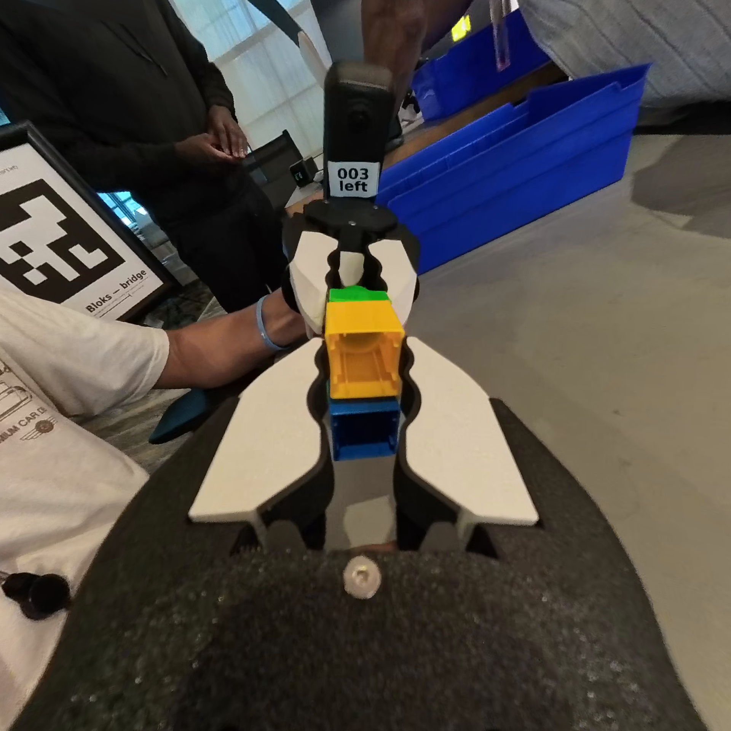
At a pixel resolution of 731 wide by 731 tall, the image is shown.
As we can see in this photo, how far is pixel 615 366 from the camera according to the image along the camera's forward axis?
0.198 meters

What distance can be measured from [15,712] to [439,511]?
0.367 m

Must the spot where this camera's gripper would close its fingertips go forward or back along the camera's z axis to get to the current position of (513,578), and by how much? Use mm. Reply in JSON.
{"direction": "back", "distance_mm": 94}

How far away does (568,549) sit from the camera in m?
0.057

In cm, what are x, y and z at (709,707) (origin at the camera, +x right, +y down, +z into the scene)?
(11.1, 11.0, 9.9)

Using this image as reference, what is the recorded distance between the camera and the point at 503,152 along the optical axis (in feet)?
1.052

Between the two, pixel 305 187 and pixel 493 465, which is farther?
pixel 305 187

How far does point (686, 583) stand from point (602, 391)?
0.101 meters

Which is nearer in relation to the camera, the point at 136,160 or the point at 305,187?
the point at 136,160

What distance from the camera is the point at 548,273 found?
0.297 metres

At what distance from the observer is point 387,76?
0.629 feet

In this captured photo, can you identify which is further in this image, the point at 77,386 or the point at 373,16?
the point at 373,16

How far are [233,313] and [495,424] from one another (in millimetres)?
399

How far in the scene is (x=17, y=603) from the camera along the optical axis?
0.792 ft

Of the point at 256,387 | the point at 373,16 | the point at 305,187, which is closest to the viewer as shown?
the point at 256,387

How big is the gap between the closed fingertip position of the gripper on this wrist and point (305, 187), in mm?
890

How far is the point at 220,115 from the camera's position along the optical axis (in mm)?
721

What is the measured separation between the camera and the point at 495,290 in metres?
0.312

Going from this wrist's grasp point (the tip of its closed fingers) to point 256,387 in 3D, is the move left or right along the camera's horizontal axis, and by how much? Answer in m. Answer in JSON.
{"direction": "left", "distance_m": 0.034}

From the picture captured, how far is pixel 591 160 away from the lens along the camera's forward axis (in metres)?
0.341

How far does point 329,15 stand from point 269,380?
13.629ft

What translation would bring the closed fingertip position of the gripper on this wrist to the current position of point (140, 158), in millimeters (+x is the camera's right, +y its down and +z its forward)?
(-477, -428, 507)

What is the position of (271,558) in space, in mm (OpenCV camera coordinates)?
(-16, 32, 52)

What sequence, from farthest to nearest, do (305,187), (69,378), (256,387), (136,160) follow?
(305,187), (136,160), (69,378), (256,387)

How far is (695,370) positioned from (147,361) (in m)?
0.535

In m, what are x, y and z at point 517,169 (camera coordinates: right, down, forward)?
(0.166, -0.214, 0.334)

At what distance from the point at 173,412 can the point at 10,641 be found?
30.8 cm
